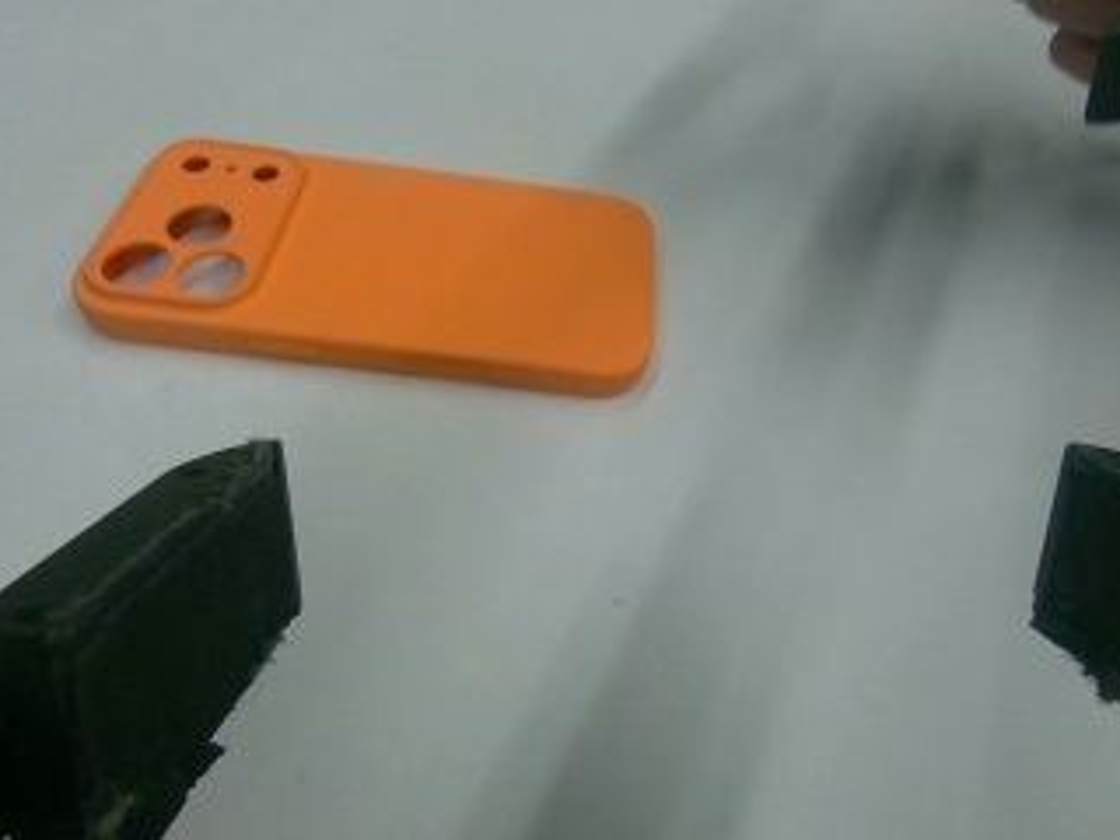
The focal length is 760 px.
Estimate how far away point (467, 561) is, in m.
0.18
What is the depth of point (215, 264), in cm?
20.3
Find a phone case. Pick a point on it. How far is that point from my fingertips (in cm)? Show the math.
Where the fingertips would meet: pixel (663, 470), depth ≈ 11.4 cm
Phone case: pixel (383, 264), depth ≈ 21.1 cm
Ahead = object depth - fingertip depth = 21.1 - 11.4 = 9.7 cm
Right of the fingertips ≈ -7.0 cm
Down from the fingertips ≈ -5.1 cm
Distance = √(ahead² + right² + down²) = √(9.7² + (-7.0)² + (-5.1)²) = 13.0 cm
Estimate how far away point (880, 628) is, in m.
0.18
